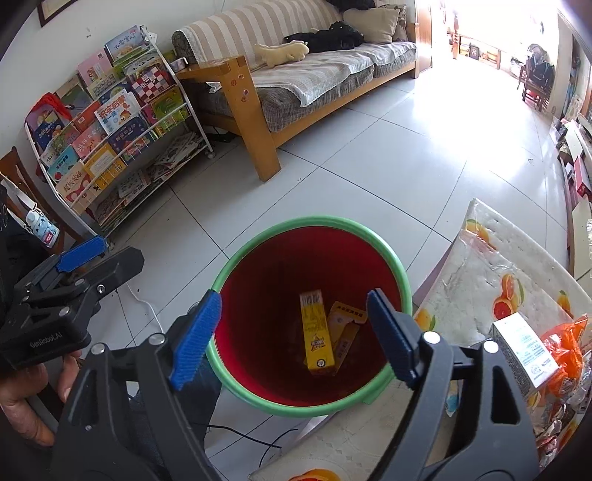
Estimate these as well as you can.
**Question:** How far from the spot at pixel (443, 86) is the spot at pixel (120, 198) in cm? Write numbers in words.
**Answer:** two hundred seventy-five centimetres

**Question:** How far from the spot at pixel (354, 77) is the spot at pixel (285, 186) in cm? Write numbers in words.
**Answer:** seventy-four centimetres

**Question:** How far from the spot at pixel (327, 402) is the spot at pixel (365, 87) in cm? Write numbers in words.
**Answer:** one hundred fifty-two centimetres

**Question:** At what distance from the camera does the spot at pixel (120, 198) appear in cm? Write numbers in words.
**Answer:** one hundred eight centimetres

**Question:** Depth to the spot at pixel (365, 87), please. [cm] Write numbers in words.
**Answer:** one hundred seventeen centimetres

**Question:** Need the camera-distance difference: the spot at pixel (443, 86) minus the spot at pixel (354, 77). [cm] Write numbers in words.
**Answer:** forty-five centimetres

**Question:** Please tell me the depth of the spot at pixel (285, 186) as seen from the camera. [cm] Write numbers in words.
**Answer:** one hundred two centimetres

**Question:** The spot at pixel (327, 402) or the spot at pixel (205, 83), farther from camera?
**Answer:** the spot at pixel (205, 83)

